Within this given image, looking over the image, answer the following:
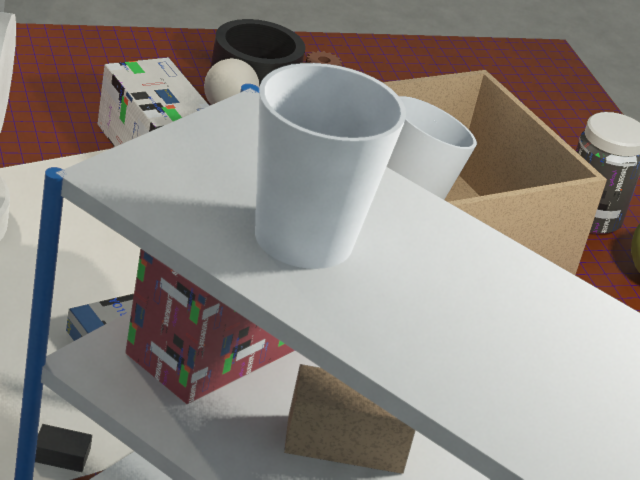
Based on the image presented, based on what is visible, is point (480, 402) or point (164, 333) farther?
point (164, 333)

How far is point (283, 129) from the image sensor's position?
0.900 meters

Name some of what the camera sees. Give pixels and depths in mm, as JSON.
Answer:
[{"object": "ball", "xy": [228, 79], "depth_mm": 1660}, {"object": "cup", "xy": [318, 169], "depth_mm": 906}]

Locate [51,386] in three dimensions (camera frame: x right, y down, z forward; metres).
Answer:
(-0.175, 0.096, 1.071)

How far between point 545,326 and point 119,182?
0.884ft

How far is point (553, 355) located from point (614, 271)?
674mm

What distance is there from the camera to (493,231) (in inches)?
40.31

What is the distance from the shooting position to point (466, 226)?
102.3 cm

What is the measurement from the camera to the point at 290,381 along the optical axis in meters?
1.103

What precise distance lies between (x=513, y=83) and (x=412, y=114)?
365 millimetres

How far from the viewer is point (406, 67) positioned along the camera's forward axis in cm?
185.2

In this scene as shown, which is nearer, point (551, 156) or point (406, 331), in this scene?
point (406, 331)

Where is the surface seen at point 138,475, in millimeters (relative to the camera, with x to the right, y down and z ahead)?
(-135, 175, 1217)

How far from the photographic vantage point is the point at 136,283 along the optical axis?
1061 millimetres

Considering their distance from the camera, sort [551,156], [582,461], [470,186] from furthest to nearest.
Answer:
[470,186] > [551,156] > [582,461]

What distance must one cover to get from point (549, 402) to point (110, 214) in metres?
0.281

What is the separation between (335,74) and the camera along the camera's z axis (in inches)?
37.77

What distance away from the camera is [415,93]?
1.579 meters
